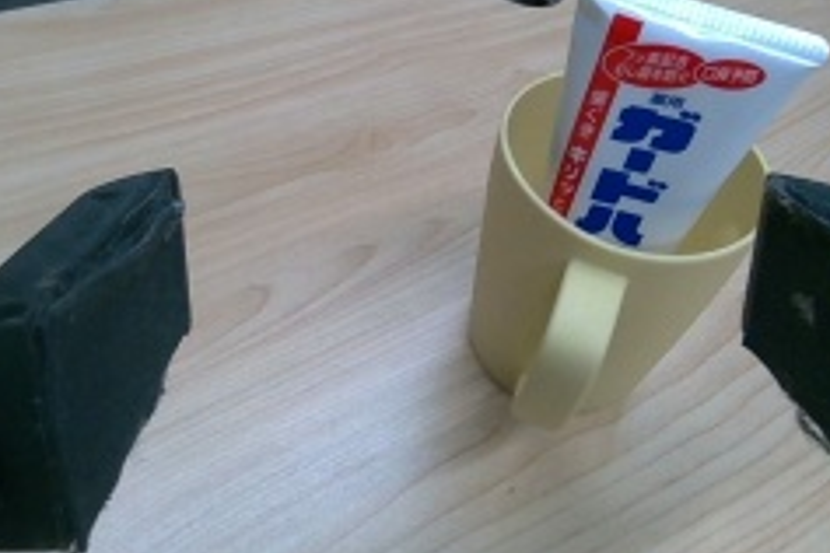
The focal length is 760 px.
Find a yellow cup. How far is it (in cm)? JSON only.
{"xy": [586, 306], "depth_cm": 20.6}
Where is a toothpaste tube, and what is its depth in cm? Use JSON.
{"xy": [688, 71], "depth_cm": 19.2}
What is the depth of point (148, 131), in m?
0.365
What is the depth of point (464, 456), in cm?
26.6
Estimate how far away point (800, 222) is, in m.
0.087
